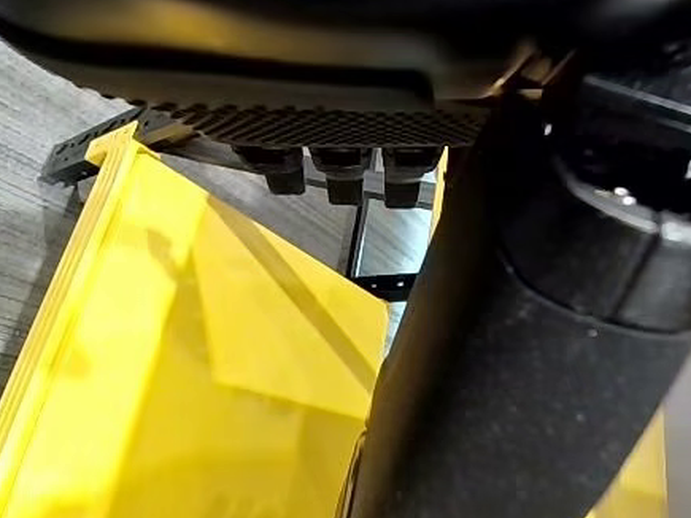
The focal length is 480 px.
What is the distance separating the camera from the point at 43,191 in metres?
0.596

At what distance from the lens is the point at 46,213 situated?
23.49 inches

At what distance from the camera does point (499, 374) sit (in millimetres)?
64

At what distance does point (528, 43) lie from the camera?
0.047m

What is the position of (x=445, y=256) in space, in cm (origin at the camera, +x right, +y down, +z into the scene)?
(1.5, 0.0, 6.9)

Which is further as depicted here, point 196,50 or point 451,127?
point 451,127

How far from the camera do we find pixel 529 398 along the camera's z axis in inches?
2.55

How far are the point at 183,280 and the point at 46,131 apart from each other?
294 mm

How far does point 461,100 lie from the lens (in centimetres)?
6.3

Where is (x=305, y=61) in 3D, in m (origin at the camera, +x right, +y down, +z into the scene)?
(-0.004, -0.021, 0.051)

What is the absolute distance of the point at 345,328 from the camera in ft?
1.971

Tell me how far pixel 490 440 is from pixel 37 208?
25.53 inches

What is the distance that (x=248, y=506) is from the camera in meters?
0.503

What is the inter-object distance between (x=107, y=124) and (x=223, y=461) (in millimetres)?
356

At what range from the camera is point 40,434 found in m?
0.398

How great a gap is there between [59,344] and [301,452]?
268 millimetres

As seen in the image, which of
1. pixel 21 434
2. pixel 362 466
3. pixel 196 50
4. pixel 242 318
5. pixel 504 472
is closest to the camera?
pixel 196 50

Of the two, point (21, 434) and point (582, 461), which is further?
point (21, 434)

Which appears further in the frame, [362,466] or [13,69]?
[13,69]

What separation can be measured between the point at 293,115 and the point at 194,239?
43.0 centimetres

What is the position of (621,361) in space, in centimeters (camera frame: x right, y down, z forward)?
(3.5, 1.3, 5.8)

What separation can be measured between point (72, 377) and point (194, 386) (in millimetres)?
102

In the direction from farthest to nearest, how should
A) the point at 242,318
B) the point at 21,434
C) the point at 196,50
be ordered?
the point at 242,318
the point at 21,434
the point at 196,50
